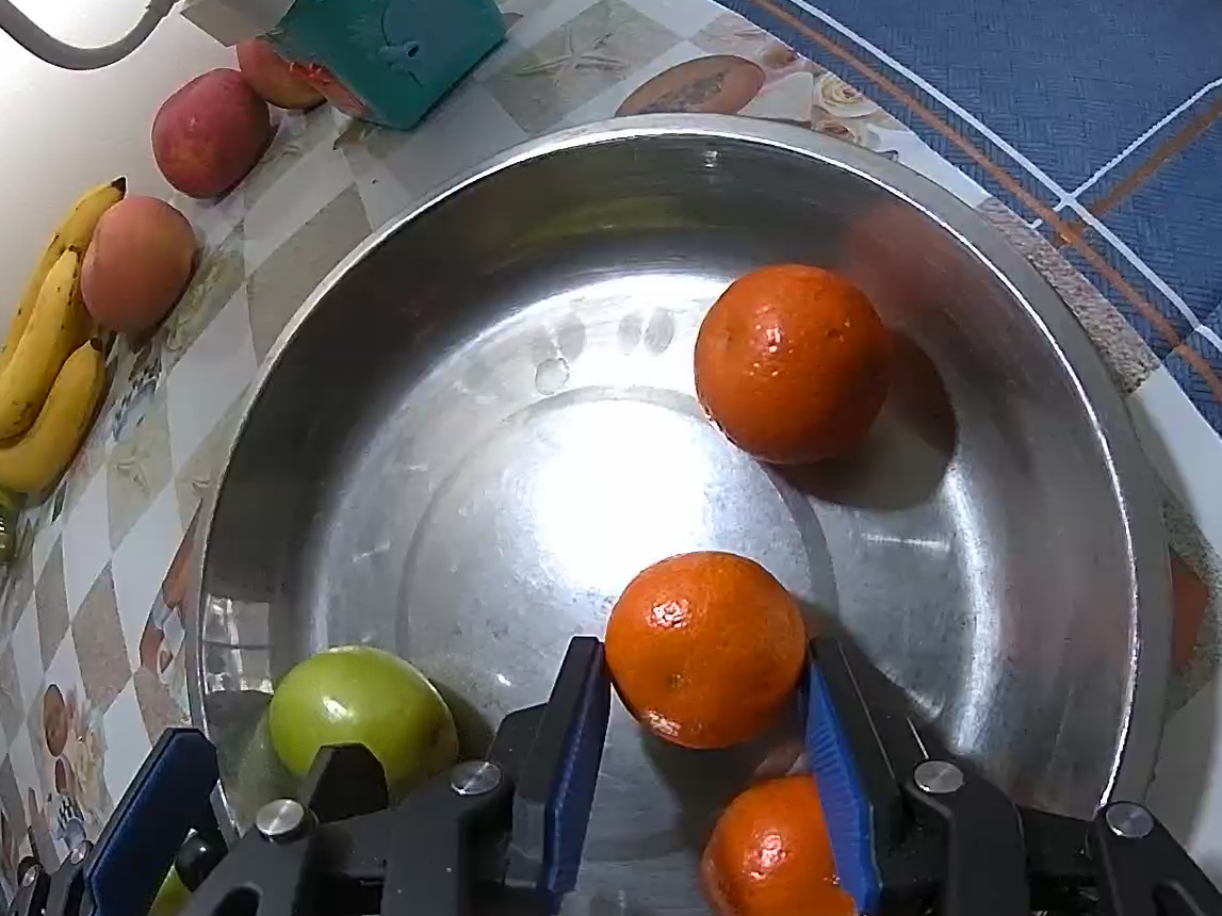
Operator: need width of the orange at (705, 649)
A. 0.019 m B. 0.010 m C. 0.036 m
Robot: C. 0.036 m
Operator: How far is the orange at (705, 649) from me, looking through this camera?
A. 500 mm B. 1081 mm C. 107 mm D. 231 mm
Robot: C. 107 mm
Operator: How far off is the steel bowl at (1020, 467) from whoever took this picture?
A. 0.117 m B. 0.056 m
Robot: A. 0.117 m
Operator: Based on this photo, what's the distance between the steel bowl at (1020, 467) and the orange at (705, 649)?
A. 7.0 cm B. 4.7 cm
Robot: A. 7.0 cm
